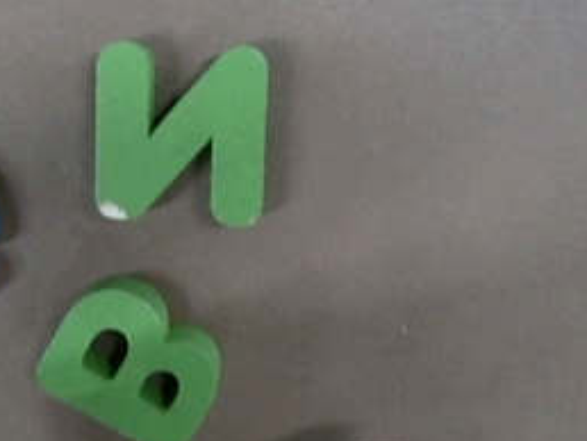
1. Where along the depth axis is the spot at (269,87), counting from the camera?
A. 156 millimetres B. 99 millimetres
A
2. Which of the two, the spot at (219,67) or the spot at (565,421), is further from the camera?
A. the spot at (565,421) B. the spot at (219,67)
A
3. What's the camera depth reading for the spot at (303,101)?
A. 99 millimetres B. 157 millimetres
B
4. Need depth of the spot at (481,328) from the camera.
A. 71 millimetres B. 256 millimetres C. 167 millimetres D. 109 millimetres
C
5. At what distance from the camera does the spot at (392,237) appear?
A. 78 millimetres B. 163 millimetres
B
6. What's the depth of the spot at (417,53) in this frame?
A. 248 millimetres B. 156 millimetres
B
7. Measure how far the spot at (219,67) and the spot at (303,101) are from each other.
18 millimetres.
